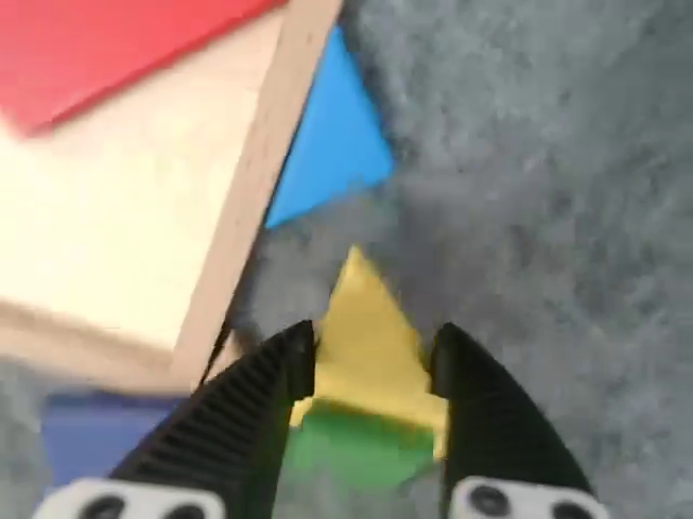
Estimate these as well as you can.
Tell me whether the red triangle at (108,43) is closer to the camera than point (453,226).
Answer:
yes
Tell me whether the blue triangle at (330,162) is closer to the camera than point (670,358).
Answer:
yes
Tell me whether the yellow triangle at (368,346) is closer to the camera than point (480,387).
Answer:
no
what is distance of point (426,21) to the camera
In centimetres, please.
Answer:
11.2
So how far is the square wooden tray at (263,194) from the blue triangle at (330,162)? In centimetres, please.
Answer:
1.8
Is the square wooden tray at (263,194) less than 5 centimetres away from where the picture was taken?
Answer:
no
